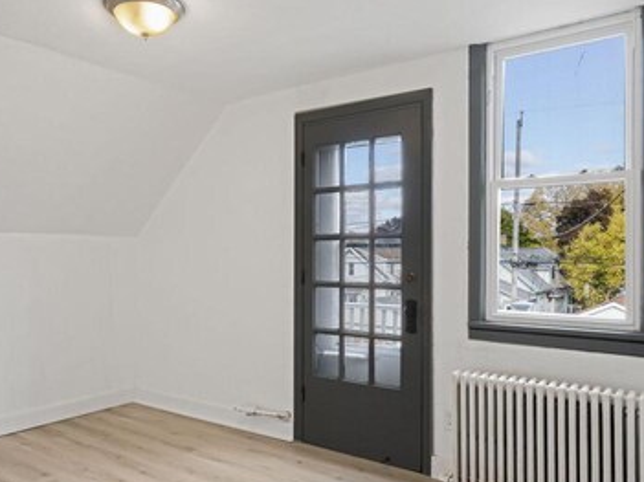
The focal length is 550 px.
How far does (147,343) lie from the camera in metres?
4.96

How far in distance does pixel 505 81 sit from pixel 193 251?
2.75 m

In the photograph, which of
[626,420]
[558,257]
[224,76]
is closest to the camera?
[626,420]

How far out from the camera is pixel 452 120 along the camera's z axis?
328 centimetres

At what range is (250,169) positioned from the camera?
4248 millimetres

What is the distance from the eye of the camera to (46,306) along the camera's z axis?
14.6 ft

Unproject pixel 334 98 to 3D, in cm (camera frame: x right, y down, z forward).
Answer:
(9, -97, 378)

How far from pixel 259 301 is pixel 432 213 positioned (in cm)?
154

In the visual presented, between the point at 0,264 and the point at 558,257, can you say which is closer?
the point at 558,257

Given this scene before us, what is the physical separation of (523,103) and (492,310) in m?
1.20

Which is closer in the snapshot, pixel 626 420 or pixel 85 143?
pixel 626 420

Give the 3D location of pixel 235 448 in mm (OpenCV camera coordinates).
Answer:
(-599, 1446, 3802)

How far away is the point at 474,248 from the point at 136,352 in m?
3.33

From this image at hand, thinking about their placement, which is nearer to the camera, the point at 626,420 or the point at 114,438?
the point at 626,420

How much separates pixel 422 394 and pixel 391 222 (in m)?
1.09

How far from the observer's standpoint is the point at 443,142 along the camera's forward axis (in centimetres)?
331

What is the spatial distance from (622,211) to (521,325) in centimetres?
78

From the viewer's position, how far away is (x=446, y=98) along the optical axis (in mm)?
3305

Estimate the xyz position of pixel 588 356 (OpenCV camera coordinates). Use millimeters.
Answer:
(1361, 593, 2794)

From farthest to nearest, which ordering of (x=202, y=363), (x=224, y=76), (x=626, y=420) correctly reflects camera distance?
(x=202, y=363), (x=224, y=76), (x=626, y=420)

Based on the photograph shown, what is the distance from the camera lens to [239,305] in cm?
429

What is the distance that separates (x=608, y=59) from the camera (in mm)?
2889

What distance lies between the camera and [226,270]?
14.4 feet
